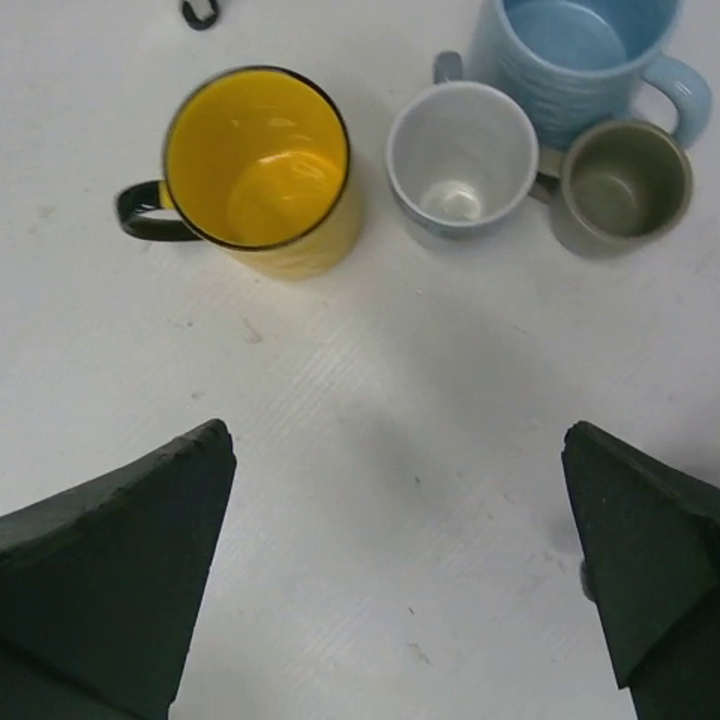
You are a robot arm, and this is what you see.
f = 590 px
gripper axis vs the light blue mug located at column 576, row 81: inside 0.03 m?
nope
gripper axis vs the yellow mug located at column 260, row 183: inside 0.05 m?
nope
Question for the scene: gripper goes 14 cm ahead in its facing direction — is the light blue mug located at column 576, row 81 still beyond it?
yep
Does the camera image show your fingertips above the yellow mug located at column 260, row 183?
nope
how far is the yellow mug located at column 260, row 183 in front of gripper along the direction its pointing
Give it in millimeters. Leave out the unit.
221
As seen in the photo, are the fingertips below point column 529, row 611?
nope
